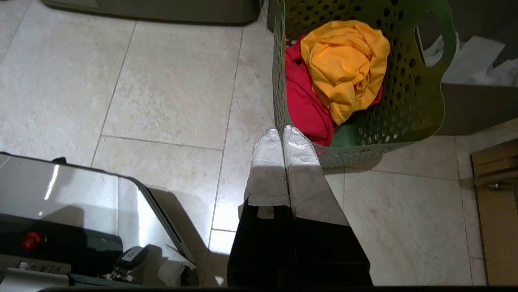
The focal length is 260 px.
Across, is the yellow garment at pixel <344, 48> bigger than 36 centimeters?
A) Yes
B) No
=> B) No
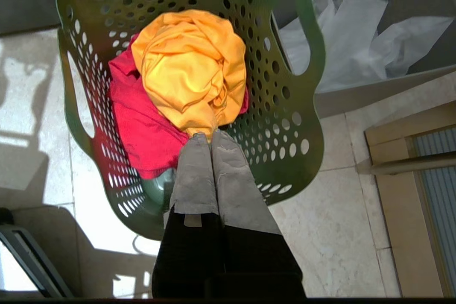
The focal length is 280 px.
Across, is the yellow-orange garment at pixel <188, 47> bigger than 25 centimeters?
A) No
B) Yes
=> A) No
